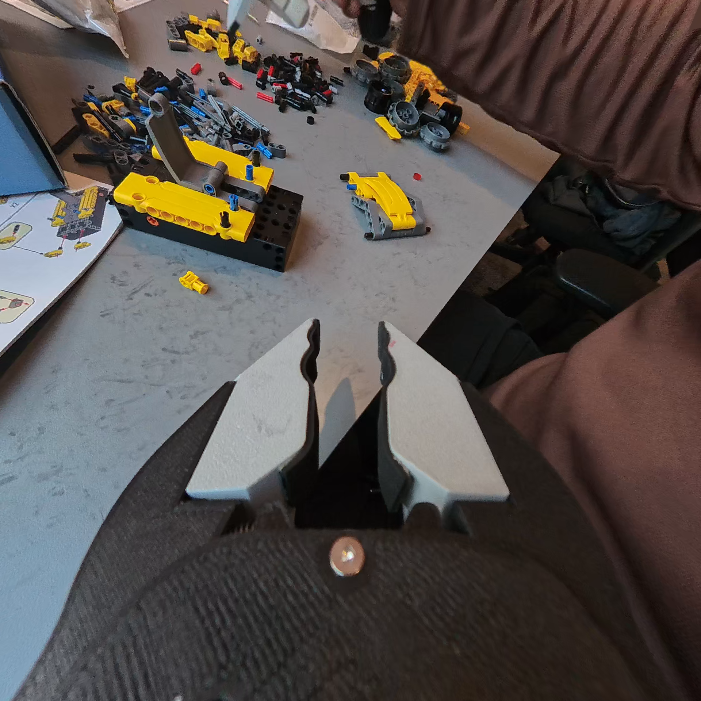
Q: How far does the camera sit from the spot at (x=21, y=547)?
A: 0.117 m.
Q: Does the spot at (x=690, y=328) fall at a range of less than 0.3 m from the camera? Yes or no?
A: Yes.
